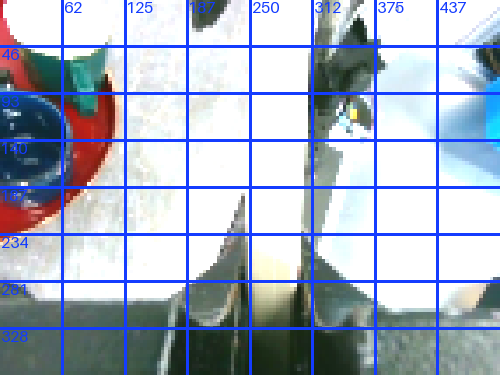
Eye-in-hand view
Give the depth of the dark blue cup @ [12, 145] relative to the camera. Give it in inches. 15.9
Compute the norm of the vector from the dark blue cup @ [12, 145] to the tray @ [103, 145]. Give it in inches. 3.3
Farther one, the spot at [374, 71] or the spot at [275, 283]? spot at [374, 71]
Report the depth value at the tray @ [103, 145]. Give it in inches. 17.3
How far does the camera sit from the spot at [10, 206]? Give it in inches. 15.5
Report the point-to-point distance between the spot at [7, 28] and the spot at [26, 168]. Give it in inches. 7.0
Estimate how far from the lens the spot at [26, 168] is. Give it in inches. 15.9
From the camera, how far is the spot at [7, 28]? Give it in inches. 18.0
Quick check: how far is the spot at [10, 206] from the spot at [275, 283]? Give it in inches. 15.3
